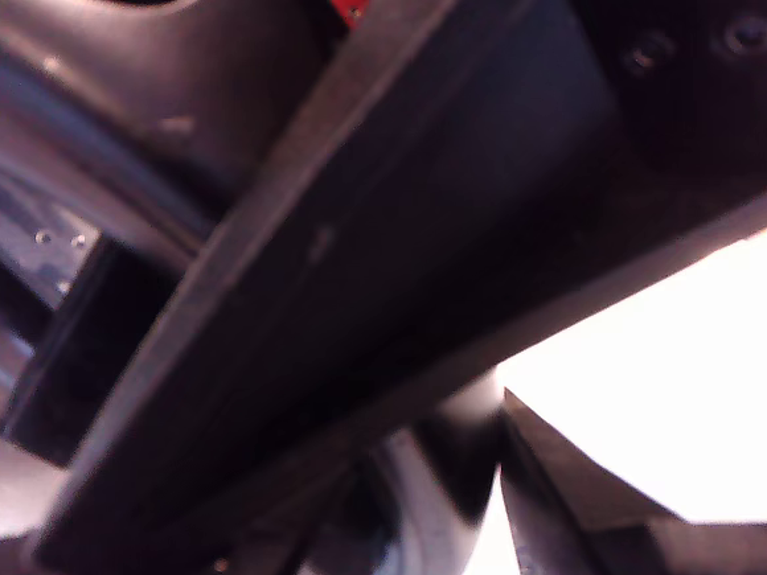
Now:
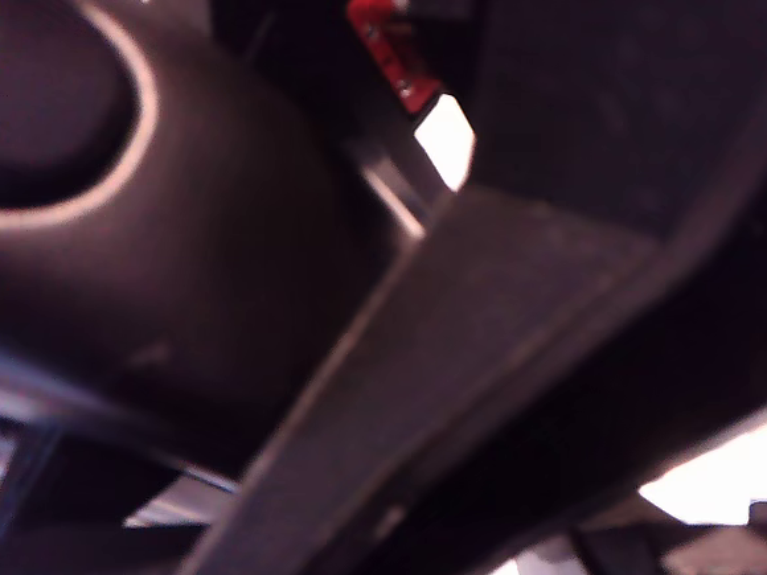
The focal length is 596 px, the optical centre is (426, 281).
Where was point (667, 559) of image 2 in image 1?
on the gripper
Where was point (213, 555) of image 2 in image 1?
on the gripper
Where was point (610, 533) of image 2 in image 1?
on the gripper
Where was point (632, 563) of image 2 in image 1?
on the gripper
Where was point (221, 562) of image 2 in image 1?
on the gripper
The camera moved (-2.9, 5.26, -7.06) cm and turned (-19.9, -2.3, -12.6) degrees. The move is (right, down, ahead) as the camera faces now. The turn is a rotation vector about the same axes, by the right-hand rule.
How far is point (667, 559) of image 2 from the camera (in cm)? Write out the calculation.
Same point in image 1: it moves with the camera, so can't triangulate
Estimated depth ≈ 5.5 cm
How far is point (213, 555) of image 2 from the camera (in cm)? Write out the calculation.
Same point in image 1: it moves with the camera, so can't triangulate
Estimated depth ≈ 5.5 cm
